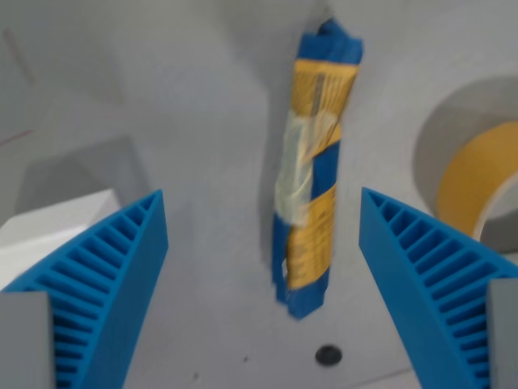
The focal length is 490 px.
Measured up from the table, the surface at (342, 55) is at 3.6 centimeters.
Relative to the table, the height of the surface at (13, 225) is 1.5 centimeters.
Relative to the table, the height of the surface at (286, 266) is 3.6 centimeters.
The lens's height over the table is 26.6 centimeters.
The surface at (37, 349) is 19.6 centimeters above the table.
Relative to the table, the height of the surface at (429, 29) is 0.0 centimeters.
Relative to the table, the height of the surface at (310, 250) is 3.3 centimeters.
